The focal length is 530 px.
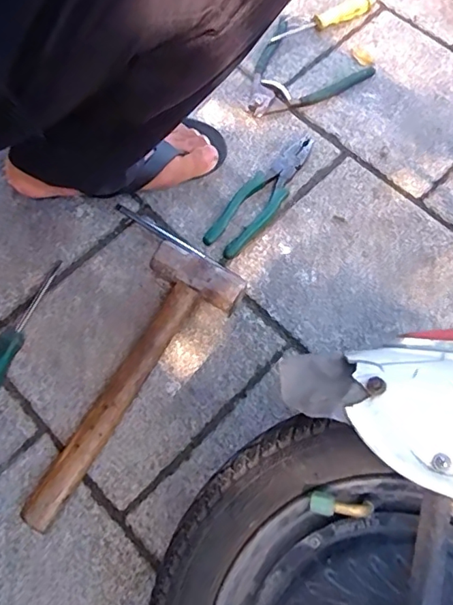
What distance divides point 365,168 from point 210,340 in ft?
1.00

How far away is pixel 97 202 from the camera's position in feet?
2.17

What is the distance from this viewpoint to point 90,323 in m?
0.61

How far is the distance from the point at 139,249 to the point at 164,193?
0.09 m

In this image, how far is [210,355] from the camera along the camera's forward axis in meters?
0.59

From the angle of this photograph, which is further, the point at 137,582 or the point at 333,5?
the point at 333,5

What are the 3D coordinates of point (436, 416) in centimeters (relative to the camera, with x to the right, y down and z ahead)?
(13.7, 7.4, 35.0)

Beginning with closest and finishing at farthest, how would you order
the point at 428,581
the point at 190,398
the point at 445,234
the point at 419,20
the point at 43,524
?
1. the point at 428,581
2. the point at 43,524
3. the point at 190,398
4. the point at 445,234
5. the point at 419,20

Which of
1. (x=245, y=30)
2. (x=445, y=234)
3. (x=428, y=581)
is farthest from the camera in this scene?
(x=445, y=234)

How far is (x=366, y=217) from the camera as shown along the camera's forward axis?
65.1 centimetres

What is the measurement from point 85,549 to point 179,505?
0.317 ft

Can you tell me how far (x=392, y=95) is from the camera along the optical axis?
71.4 cm

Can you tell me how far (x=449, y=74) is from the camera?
0.72 metres

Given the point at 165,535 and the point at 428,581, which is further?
the point at 165,535

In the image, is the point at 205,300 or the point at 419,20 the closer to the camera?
the point at 205,300

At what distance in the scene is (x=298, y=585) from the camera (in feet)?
1.19

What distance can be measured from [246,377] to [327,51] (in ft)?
1.61

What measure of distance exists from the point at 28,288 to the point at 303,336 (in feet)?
1.06

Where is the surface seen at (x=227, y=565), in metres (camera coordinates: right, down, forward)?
(0.001, 0.184, 0.390)

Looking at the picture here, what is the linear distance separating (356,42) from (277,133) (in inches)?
8.04

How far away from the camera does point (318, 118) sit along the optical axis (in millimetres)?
701

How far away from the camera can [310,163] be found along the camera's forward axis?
2.234 ft

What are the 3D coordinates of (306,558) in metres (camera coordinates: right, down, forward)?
(0.055, 0.172, 0.373)
